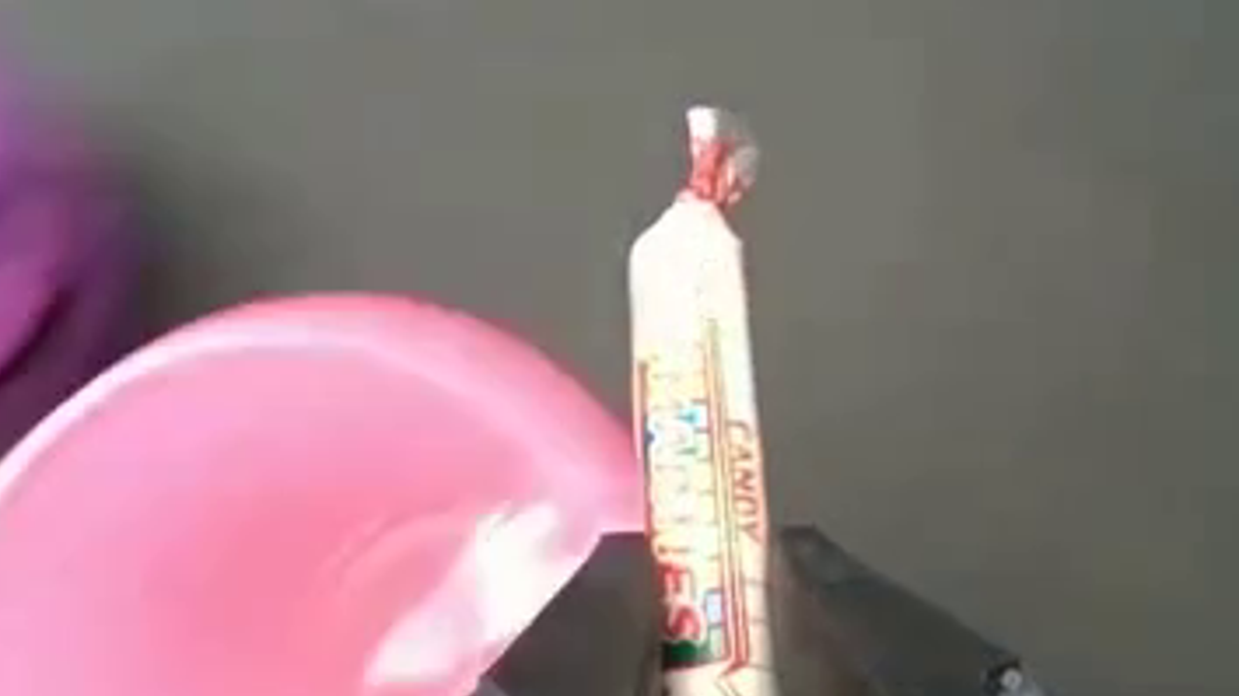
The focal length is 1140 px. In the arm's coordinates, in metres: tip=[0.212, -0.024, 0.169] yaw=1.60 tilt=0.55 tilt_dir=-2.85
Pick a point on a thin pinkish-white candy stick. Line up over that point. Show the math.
Thin pinkish-white candy stick: at (701, 463)
Going straight down, the gripper lands at: (756, 603)
Gap right in the image ≈ 0.000 m
Gap up in the image ≈ 0.013 m
Image right, in the arm's axes = (cos(yaw), sin(yaw)) = (cos(1.60), sin(1.60)) = (-0.029, 1.000)
Image up, in the arm's axes = (-sin(yaw), cos(yaw)) = (-1.000, -0.029)
Move = gap right × image right + gap up × image up = 0.000 × (-0.029, 1.000) + 0.013 × (-1.000, -0.029) = (-0.013, 0.000) m
Target = tip + move = (0.212, -0.024) + (-0.013, 0.000) = (0.199, -0.024) m
Distance to move = √((-0.013)² + 0.000²) = 0.013 m
Lined up before moving (within 0.02 m)? 0.013 < 0.02, so yes
